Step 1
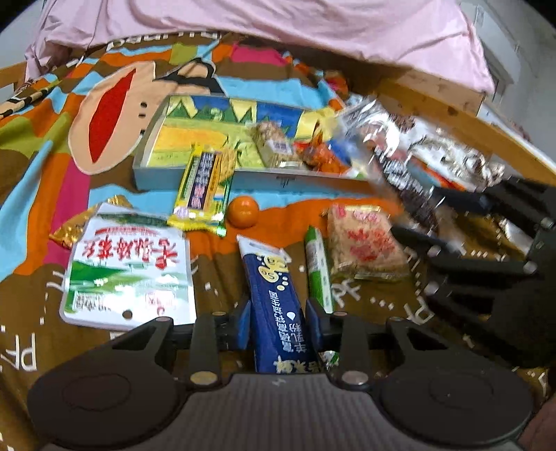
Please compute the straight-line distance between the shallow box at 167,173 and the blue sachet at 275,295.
0.20 meters
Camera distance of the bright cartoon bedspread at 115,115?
0.32 meters
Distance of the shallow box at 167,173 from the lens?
0.27 meters
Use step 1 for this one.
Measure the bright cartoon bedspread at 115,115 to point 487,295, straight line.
0.50 meters
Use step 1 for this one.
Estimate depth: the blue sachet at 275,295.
0.15 meters
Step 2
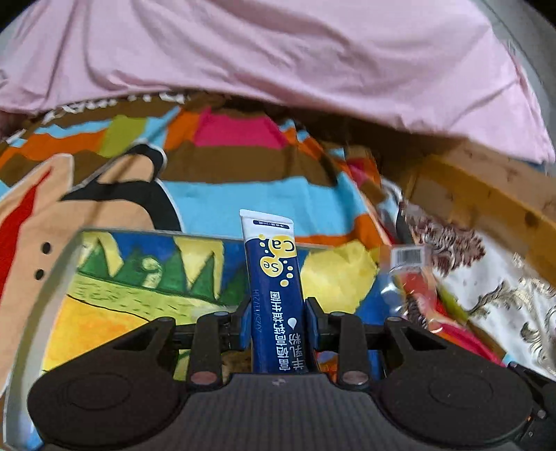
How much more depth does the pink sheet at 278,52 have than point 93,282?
0.16 meters
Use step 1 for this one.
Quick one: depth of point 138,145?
0.28 meters
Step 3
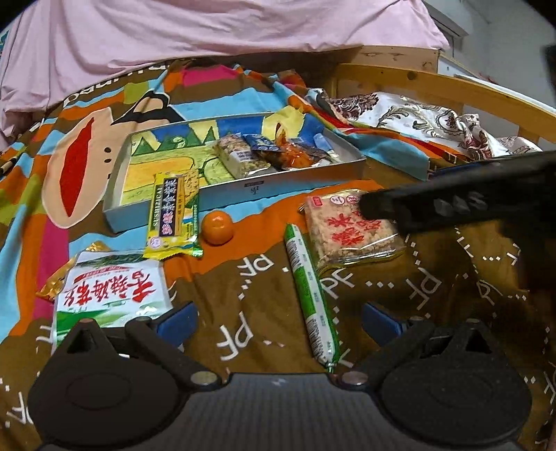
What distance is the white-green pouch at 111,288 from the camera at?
0.16 meters
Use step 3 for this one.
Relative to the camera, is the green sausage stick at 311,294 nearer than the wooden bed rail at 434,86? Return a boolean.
True
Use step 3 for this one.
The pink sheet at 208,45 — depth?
0.52 meters
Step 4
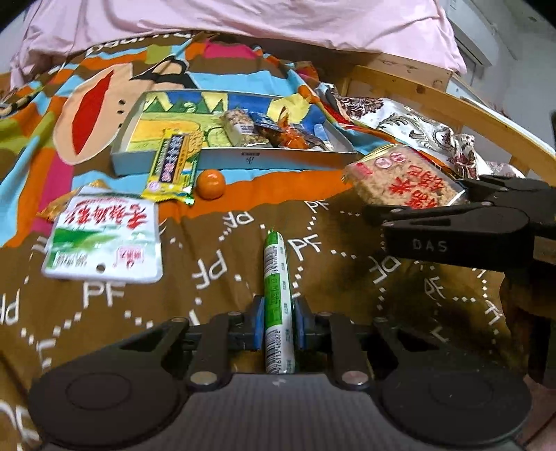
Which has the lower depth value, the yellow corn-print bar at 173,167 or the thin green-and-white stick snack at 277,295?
The thin green-and-white stick snack
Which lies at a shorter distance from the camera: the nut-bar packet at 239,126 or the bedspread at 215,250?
The bedspread
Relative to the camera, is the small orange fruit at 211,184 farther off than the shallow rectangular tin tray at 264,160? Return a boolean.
False
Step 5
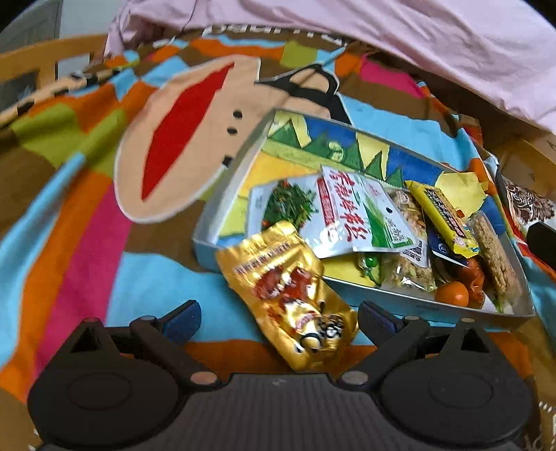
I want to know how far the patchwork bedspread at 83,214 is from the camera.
0.16 meters
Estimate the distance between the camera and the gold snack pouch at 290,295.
0.15 meters
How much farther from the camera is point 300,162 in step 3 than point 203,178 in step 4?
0.07 meters
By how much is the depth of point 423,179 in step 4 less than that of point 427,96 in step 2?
0.21 meters
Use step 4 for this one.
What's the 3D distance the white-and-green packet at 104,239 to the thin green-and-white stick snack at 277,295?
0.14 meters
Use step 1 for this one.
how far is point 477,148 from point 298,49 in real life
0.56 meters
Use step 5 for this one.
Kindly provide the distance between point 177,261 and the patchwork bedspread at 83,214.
0.09 meters
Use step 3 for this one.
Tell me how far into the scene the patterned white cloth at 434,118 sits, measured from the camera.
0.40 meters
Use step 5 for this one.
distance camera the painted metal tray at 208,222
0.19 meters
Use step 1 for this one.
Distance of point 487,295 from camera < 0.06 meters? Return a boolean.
False
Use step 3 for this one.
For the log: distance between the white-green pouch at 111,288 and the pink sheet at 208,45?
0.67 meters
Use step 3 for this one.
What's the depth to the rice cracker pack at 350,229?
0.22 meters
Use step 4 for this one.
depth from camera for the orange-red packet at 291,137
0.37 meters
